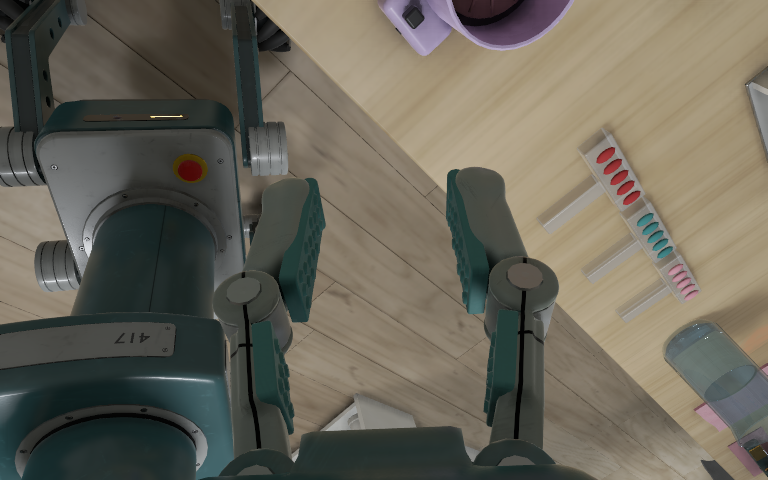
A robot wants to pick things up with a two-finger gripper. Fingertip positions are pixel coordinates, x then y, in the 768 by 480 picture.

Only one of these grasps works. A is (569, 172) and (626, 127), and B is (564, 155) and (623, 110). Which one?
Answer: A

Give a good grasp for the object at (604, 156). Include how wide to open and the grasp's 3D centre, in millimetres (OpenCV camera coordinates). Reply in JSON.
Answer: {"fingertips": [[580, 163], [613, 133]], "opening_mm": 40, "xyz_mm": [202, -87, 472]}

